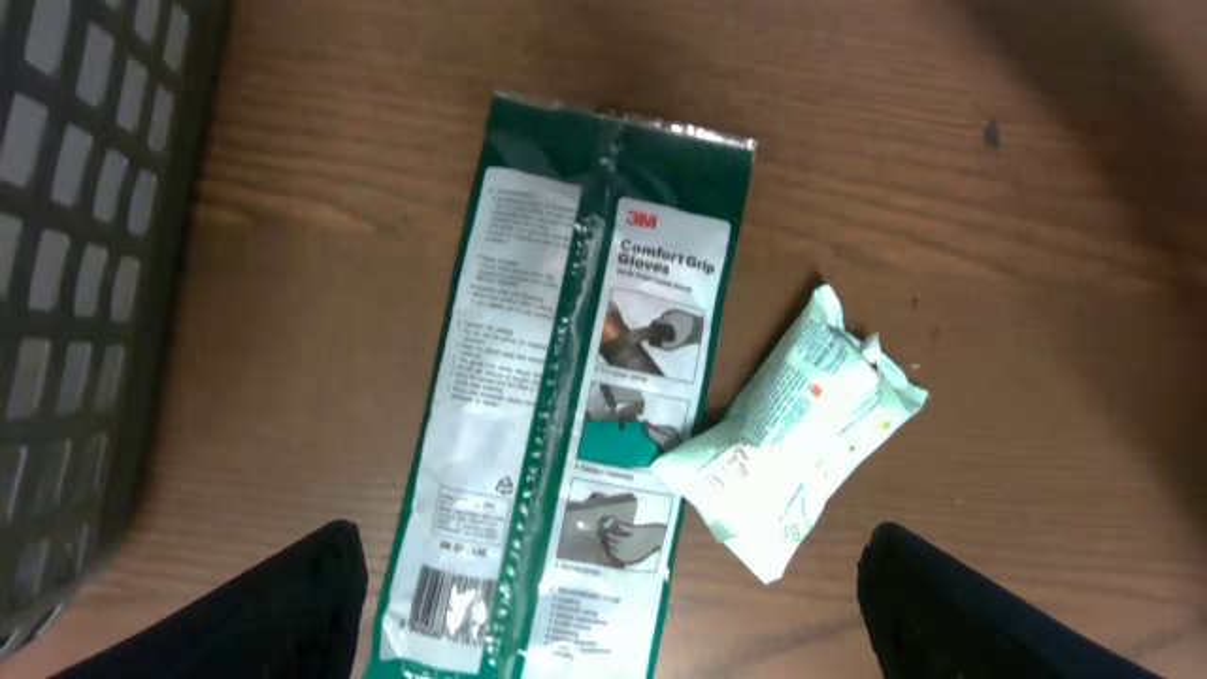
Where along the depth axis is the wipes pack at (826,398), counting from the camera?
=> 28.6 cm, roughly.
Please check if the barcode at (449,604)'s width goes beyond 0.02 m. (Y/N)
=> Y.
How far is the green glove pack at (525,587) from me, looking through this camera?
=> It's about 28.2 cm away.
